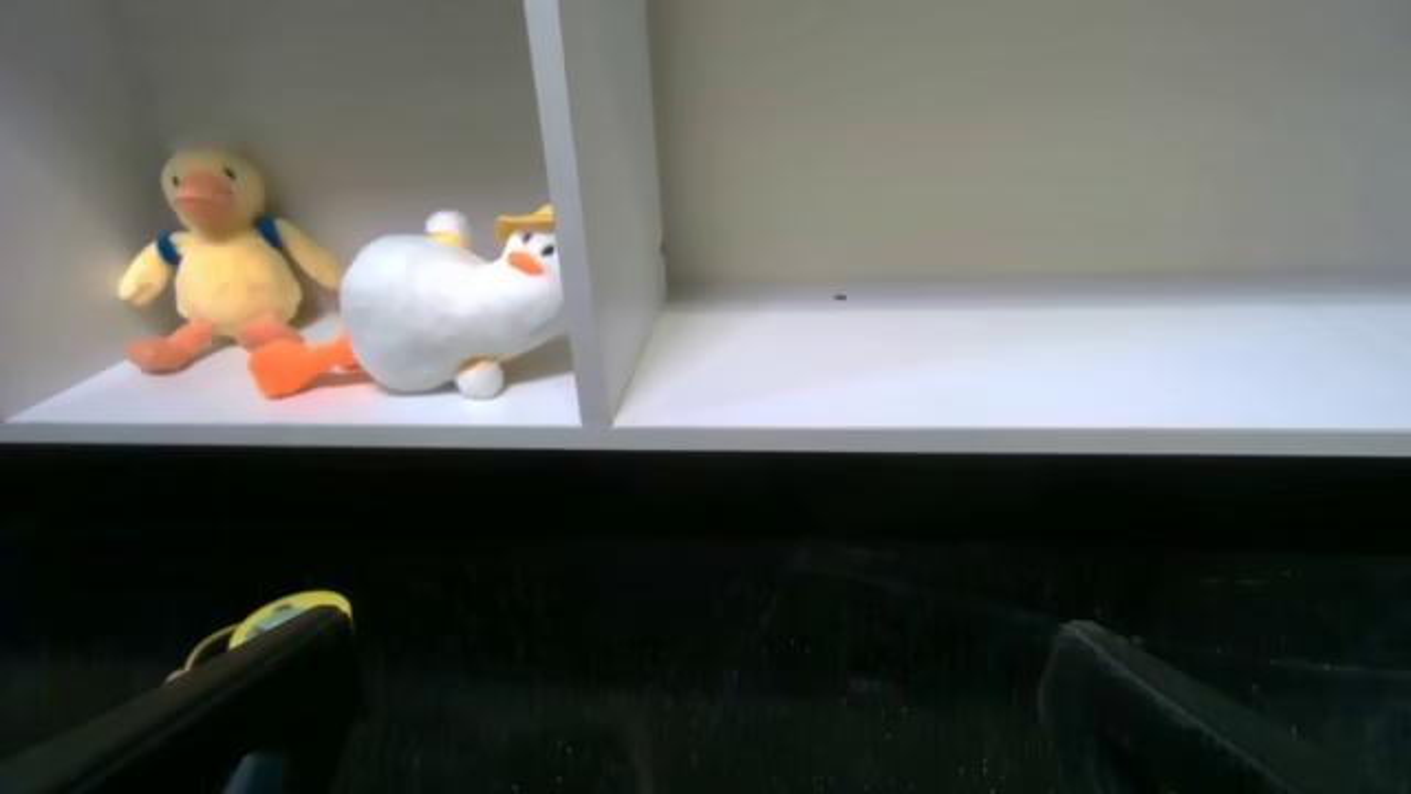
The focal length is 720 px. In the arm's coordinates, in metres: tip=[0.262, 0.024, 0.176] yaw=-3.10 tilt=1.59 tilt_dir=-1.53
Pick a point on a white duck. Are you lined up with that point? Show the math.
White duck: pixel (448, 312)
Spot straight below the gripper: below the picture
Offset right in the picture: about -0.123 m
Offset up in the picture: about 0.237 m
Picture right, in the arm's axes = (cos(yaw), sin(yaw)) = (cos(-3.10), sin(-3.10)) = (-0.999, -0.042)
Picture up, in the arm's axes = (-sin(yaw), cos(yaw)) = (0.042, -0.999)
Move = offset right * picture right + offset up * picture up = -0.123 * (-0.999, -0.042) + 0.237 * (0.042, -0.999) = (0.133, -0.232) m
New position = tip + move = (0.262, 0.024) + (0.133, -0.232) = (0.395, -0.208) m
Length of the move = sqrt(0.133^2 + (-0.232)^2) = 0.267 m
Lined up (within 0.02 m)? 0.267 >= 0.02, so no
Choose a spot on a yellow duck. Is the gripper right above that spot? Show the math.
Yellow duck: pixel (237, 287)
Spot straight below the gripper: below the picture
Offset right in the picture: about -0.274 m
Offset up in the picture: about 0.316 m
Picture right, in the arm's axes = (cos(yaw), sin(yaw)) = (cos(-3.10), sin(-3.10)) = (-0.999, -0.042)
Picture up, in the arm's axes = (-sin(yaw), cos(yaw)) = (0.042, -0.999)
Move = offset right * picture right + offset up * picture up = -0.274 * (-0.999, -0.042) + 0.316 * (0.042, -0.999) = (0.287, -0.304) m
New position = tip + move = (0.262, 0.024) + (0.287, -0.304) = (0.549, -0.280) m
Length of the move = sqrt(0.287^2 + (-0.304)^2) = 0.418 m
Lined up (within 0.02 m)? 0.418 >= 0.02, so no
